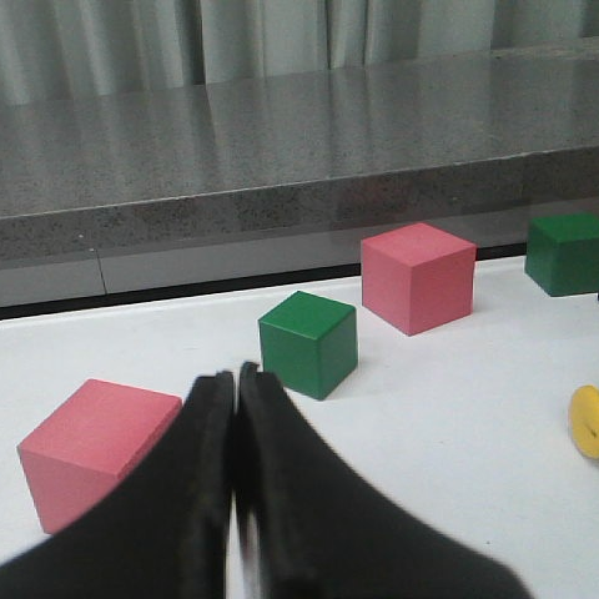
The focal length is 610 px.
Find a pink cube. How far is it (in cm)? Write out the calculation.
Location: (417, 267)
Endpoints: (362, 278), (472, 278)
Span in pixels = 472 − 362 = 110 px
Actual span ≈ 8.1 cm
Distance = focal length × actual span / span in pixels = 610 × 8.1 / 110 = 44.9 cm
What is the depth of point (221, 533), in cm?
8.1
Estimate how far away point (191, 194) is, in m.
0.519
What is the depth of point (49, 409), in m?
0.429
